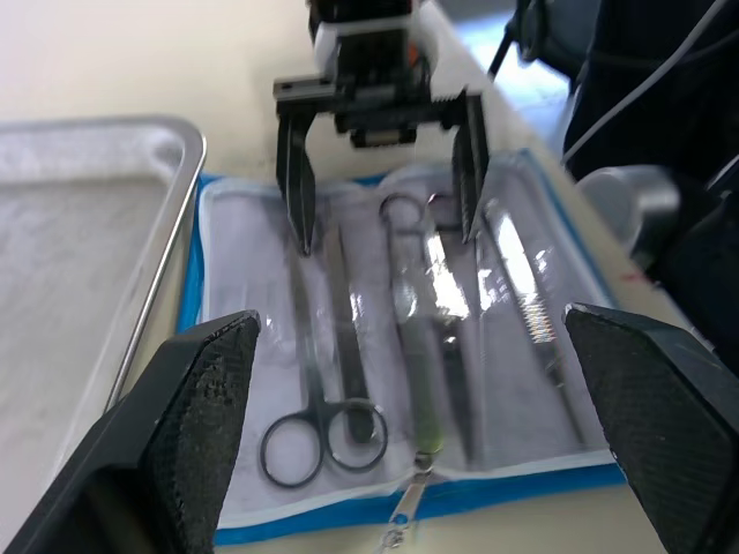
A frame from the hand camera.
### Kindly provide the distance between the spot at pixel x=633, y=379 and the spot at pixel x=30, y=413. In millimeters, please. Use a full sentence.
Between the spot at pixel x=633, y=379 and the spot at pixel x=30, y=413, the distance is 208 mm.

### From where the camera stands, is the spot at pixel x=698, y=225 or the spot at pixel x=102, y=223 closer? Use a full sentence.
Of the spot at pixel x=102, y=223 and the spot at pixel x=698, y=225, the one nearer the lens is the spot at pixel x=102, y=223.

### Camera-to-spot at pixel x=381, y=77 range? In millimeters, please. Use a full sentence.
Measured from the camera, the spot at pixel x=381, y=77 is 215 mm away.

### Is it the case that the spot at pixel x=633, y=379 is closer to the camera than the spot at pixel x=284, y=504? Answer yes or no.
yes

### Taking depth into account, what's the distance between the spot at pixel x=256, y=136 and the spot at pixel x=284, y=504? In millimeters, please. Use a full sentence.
The vector from the spot at pixel x=256, y=136 to the spot at pixel x=284, y=504 has a length of 200 mm.

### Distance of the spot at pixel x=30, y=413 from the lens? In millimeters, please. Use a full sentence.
The spot at pixel x=30, y=413 sits 178 mm from the camera.

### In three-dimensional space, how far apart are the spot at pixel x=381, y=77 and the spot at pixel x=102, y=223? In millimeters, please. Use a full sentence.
As the crow flies, the spot at pixel x=381, y=77 to the spot at pixel x=102, y=223 is 163 mm.

